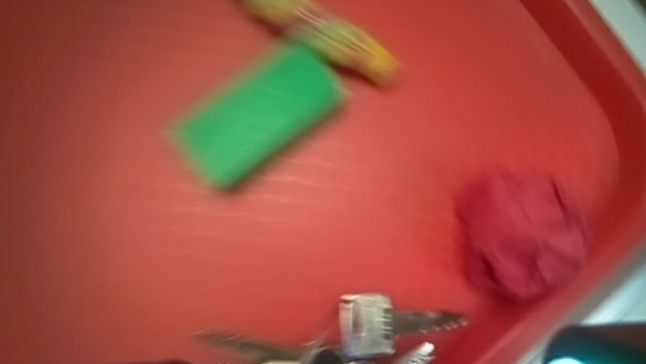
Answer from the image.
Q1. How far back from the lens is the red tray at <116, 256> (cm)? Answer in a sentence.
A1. From where the picture was taken, the red tray at <116, 256> is about 16.9 cm away.

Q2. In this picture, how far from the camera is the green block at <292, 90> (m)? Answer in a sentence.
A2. The green block at <292, 90> is at a depth of 0.173 m.

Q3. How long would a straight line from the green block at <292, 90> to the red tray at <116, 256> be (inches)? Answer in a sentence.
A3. In the real scene, the green block at <292, 90> and the red tray at <116, 256> are separated by 3.8 in, point to point.

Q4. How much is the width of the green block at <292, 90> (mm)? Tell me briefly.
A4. The green block at <292, 90> has a width of 32 mm.

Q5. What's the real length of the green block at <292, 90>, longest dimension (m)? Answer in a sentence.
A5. Measured end to end, the green block at <292, 90> is approximately 0.067 m.

